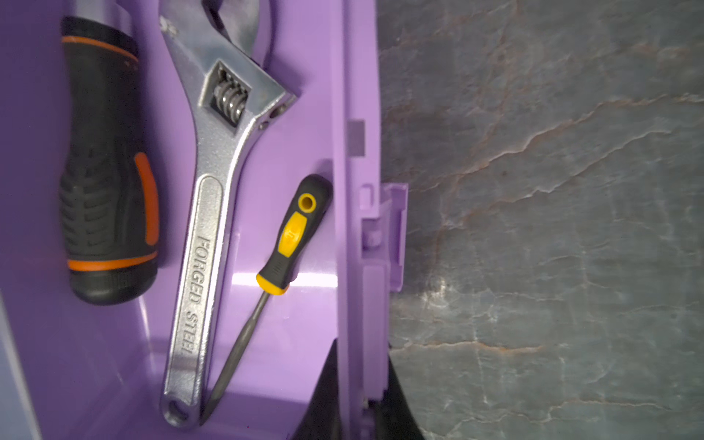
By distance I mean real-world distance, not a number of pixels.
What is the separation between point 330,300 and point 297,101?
8.9 cm

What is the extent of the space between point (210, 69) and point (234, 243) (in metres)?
0.071

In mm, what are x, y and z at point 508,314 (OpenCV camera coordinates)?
(79, 47, 126)

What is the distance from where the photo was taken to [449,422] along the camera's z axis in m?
0.141

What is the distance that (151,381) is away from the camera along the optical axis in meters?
0.141

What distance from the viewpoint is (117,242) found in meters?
0.110

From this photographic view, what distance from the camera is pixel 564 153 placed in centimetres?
11.0

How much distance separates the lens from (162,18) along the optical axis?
0.098 metres

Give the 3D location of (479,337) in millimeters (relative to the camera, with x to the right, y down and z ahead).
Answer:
(66, 60, 130)

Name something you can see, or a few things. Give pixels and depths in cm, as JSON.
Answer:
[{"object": "wrench", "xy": [206, 236], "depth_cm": 11.4}, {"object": "small yellow-handled screwdriver", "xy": [289, 236], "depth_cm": 10.7}, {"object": "black-and-orange handle", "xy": [106, 183], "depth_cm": 10.6}]

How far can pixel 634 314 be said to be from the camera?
0.386ft

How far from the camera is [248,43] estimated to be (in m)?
0.100

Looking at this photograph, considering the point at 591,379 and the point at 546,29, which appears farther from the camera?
the point at 591,379

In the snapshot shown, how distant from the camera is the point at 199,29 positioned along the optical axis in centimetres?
9.8

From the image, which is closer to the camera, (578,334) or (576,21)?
(576,21)

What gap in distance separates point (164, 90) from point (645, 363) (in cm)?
26.3
